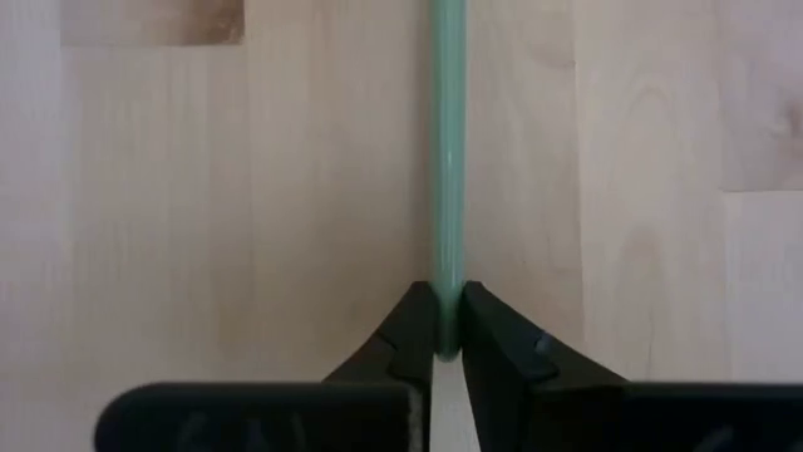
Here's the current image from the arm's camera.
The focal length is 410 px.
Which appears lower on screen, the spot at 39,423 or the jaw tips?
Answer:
The spot at 39,423.
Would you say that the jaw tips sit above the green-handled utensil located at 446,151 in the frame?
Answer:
Nope.
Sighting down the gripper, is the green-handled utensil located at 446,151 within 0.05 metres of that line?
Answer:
Yep.
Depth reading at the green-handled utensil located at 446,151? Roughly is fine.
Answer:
0.11 metres.
